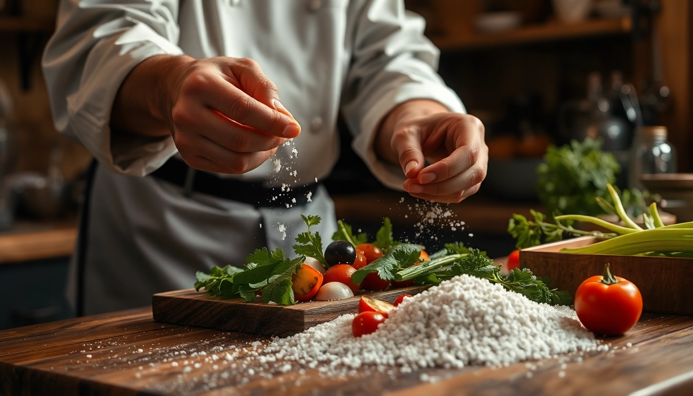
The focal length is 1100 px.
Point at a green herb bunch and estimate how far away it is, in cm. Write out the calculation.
Pixel: (576, 177)
Opposite edges: (542, 203), (610, 153)
Size in pixels = sqrt((610 - 542)**2 + (203 - 153)**2) = 84 px
Actual size ~ 12.5 cm
Distance = focal length * actual size / size in pixels = 1100 * 12.5 / 84 = 163.7 cm
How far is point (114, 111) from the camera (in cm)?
125.4
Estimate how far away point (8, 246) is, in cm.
191.8
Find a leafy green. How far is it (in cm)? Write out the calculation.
Pixel: (495, 275)
Opposite edges: (420, 275), (570, 295)
Size in pixels = sqrt((570 - 420)**2 + (295 - 275)**2) = 151 px
Actual size ~ 15.8 cm
Distance = focal length * actual size / size in pixels = 1100 * 15.8 / 151 = 115.1 cm
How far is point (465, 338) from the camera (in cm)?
98.5
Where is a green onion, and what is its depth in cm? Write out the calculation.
Pixel: (597, 223)
Opposite edges: (556, 215), (637, 231)
Size in pixels = sqrt((637 - 556)**2 + (231 - 215)**2) = 83 px
Actual size ~ 9.4 cm
Distance = focal length * actual size / size in pixels = 1100 * 9.4 / 83 = 124.6 cm
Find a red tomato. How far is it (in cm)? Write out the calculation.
Pixel: (608, 303)
Opposite edges: (575, 296), (642, 312)
Size in pixels = sqrt((642 - 575)**2 + (312 - 296)**2) = 69 px
Actual size ~ 6.5 cm
Distance = focal length * actual size / size in pixels = 1100 * 6.5 / 69 = 103.6 cm
